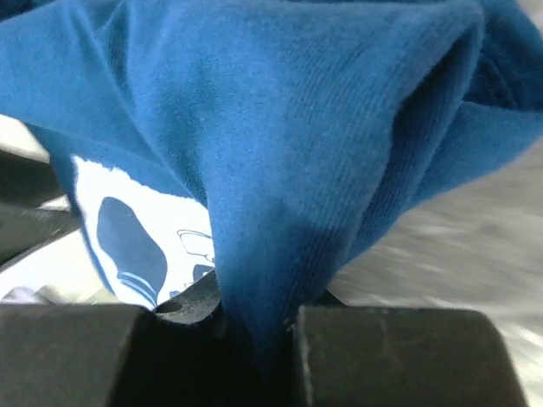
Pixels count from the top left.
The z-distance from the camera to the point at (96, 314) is 3 centimetres.
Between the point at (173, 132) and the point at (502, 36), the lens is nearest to the point at (502, 36).
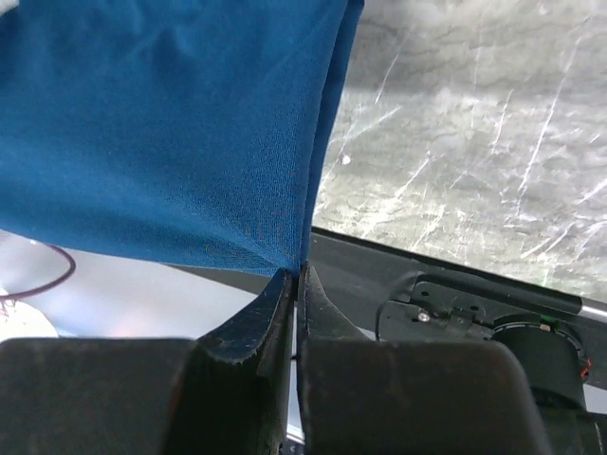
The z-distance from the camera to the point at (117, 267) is 52 centimetres.
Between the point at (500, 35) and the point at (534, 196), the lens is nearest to the point at (500, 35).
